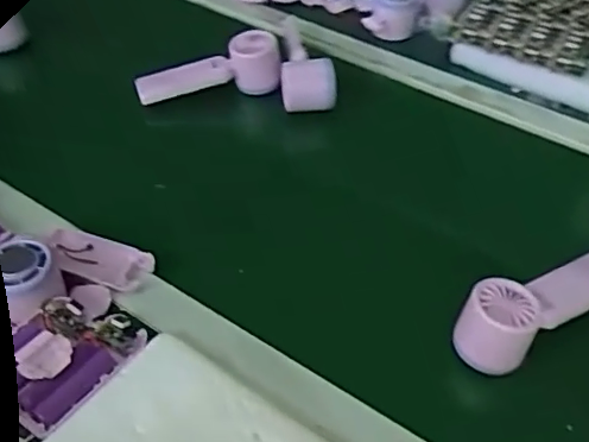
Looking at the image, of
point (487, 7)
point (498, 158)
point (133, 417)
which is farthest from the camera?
point (487, 7)

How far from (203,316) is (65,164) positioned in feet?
1.209

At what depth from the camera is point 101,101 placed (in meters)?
0.748

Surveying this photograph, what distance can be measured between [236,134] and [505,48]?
0.327 m

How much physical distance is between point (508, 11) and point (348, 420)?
0.528 m

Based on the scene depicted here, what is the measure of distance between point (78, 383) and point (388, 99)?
1.491 ft

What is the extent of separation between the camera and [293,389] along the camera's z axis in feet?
1.613

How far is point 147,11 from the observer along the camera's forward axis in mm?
963

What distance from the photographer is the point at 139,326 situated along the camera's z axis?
1.705ft

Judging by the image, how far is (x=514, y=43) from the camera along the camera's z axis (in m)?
0.761

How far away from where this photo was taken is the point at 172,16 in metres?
0.939

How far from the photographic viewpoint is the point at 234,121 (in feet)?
2.467

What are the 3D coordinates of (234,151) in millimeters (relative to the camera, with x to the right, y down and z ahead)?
(-69, -80, 769)

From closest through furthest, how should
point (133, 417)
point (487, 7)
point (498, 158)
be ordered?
point (133, 417) < point (498, 158) < point (487, 7)

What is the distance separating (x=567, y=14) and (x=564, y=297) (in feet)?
1.249

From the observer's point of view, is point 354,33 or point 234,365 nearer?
point 234,365

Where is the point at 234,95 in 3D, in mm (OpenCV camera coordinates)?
(-67, -141, 750)

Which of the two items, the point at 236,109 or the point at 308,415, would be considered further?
the point at 236,109

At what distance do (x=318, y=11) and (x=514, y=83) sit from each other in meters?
0.270

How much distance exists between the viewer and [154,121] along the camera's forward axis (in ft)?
2.451

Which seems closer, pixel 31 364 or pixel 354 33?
pixel 31 364

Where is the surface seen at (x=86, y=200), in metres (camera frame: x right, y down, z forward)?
(-0.263, -0.026, 0.842)

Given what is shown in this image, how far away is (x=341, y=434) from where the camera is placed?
18.46 inches
